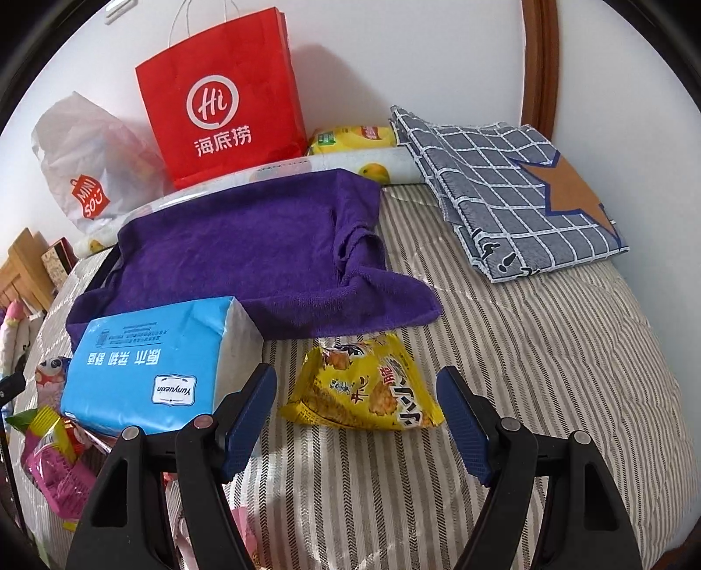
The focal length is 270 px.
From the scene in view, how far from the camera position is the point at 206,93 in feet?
0.796

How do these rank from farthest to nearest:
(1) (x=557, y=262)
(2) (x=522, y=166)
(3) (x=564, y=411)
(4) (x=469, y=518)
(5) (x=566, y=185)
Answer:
(2) (x=522, y=166) → (5) (x=566, y=185) → (1) (x=557, y=262) → (3) (x=564, y=411) → (4) (x=469, y=518)

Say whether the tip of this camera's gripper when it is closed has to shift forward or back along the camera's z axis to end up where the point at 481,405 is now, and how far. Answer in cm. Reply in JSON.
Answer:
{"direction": "back", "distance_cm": 5.2}

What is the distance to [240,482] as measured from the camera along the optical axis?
0.397 ft

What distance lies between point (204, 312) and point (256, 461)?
9.2 centimetres

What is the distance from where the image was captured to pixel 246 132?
29.9 cm

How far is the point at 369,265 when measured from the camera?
18.3 centimetres

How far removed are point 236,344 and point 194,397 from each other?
41mm

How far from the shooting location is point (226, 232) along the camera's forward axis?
0.927 feet

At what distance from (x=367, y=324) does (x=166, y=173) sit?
0.452 meters

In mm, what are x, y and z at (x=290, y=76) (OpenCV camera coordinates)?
(-87, -297, 261)

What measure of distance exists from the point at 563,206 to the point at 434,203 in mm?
169

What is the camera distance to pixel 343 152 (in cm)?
32.0

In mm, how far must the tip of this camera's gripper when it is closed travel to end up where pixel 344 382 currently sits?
16

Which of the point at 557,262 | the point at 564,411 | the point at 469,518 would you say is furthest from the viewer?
the point at 557,262

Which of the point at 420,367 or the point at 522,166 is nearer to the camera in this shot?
the point at 420,367

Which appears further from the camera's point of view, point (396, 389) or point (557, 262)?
point (557, 262)

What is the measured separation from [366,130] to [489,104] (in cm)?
27.5

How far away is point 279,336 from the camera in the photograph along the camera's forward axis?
185mm

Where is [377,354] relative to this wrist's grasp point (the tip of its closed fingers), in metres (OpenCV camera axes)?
(0.009, -0.009, 0.004)

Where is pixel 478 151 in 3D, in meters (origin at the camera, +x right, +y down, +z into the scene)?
(0.167, -0.201, 0.303)

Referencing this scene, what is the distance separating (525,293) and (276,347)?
20.6 centimetres

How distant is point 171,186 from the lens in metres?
0.367

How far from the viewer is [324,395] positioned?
0.383 feet

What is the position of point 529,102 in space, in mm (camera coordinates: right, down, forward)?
(351, -397, 350)

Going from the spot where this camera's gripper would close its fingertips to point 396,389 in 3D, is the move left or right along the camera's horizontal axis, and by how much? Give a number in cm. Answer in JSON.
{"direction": "right", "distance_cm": 1.9}

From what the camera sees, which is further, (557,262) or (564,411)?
(557,262)
